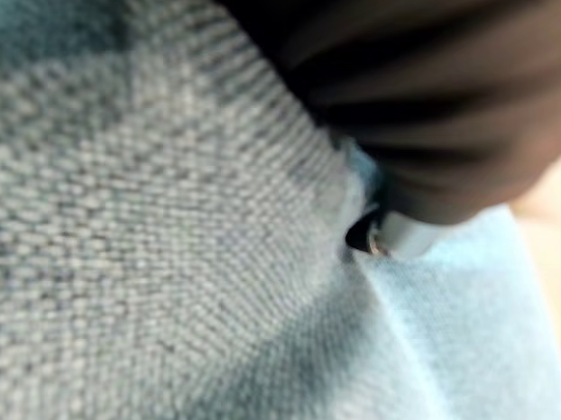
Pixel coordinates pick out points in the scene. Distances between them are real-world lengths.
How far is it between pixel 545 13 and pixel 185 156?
63 millimetres

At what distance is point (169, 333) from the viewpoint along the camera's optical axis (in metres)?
0.062

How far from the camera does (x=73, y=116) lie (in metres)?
0.052

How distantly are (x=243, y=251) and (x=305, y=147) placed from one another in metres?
0.033

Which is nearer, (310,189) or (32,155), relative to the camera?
(32,155)

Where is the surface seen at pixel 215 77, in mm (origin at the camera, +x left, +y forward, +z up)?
(14, 63, 28)

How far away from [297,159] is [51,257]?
0.056 m

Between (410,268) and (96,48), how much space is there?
10.8 cm

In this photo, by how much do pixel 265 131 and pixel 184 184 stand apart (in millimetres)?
23

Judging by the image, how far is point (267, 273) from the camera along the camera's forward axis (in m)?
0.077

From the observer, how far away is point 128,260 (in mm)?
57

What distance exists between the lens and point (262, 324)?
0.249 ft

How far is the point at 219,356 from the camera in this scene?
68 millimetres

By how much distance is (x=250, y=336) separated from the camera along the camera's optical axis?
0.240 ft

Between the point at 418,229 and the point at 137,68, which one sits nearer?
the point at 137,68

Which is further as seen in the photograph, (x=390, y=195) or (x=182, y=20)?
(x=390, y=195)

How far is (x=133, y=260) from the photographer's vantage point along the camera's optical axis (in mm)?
58

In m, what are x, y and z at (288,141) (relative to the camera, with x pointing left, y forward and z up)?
(-0.002, 0.074, 0.018)

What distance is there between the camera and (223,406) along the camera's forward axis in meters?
0.064

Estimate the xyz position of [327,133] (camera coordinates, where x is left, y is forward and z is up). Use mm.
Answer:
(-13, 81, 21)
